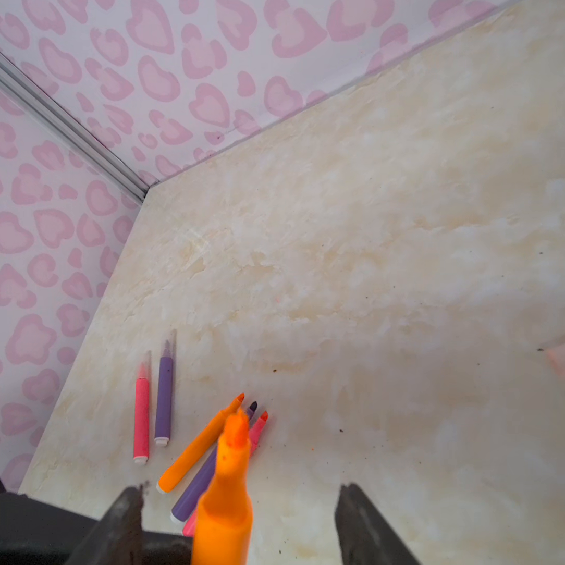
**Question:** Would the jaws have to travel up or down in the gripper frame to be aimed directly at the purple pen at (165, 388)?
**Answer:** Move the gripper down.

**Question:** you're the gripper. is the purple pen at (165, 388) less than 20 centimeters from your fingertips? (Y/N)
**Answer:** N

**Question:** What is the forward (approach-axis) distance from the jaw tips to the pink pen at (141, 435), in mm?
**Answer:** 230 millimeters or so.

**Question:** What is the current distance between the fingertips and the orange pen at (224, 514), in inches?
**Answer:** About 0.3 inches.

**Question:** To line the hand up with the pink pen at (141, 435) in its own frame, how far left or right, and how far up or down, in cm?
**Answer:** Move the gripper 10.5 centimeters to the left and 21.3 centimeters down.

